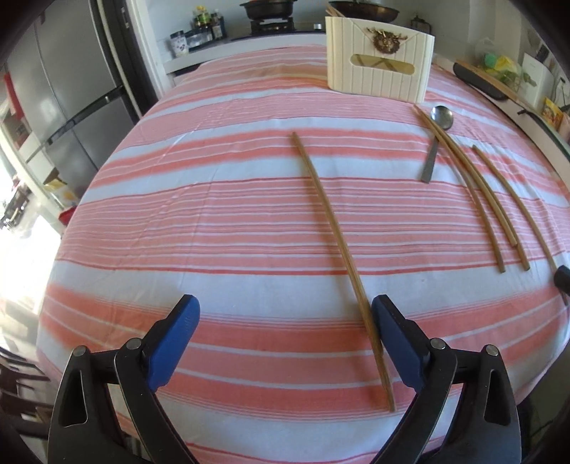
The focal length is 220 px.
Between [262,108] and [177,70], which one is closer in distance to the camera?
[262,108]

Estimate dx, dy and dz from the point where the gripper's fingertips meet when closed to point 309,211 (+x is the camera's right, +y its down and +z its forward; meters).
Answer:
(0.018, -0.052, 0.020)

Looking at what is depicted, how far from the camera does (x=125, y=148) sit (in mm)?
255

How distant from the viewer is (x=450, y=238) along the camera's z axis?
126 millimetres

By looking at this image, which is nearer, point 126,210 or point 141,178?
point 126,210

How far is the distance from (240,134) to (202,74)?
16.48 inches

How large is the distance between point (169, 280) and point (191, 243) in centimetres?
3.0

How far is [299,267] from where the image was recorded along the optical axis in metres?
0.128

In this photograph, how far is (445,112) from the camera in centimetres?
20.1

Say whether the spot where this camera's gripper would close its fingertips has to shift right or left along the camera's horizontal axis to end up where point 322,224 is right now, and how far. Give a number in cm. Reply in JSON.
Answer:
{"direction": "right", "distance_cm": 2.6}

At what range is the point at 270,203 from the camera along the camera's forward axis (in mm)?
157

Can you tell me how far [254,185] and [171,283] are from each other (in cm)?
9.6

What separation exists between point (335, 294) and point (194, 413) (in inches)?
4.11

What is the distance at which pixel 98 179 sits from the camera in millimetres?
220

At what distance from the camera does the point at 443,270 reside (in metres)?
0.114

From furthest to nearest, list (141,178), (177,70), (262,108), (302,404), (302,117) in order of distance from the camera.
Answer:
(177,70)
(262,108)
(302,117)
(141,178)
(302,404)

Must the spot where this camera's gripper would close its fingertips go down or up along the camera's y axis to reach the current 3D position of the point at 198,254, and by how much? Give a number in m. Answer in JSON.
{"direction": "up", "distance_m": 0.023}

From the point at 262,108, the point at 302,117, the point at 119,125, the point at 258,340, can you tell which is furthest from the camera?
the point at 119,125

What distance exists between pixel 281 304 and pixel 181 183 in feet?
0.469

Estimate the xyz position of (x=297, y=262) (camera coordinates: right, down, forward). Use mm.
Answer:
(9, 16, 129)

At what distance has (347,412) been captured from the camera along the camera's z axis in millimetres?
79

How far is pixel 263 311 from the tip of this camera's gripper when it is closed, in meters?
0.020

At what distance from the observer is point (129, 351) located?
0.060 meters

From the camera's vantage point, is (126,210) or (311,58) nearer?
(126,210)

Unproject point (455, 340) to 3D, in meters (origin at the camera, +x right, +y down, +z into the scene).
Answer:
(0.100, 0.060, 0.088)

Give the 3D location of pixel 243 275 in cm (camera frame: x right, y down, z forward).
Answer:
(-2.4, 2.3, 12.8)

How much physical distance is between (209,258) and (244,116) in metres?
0.193
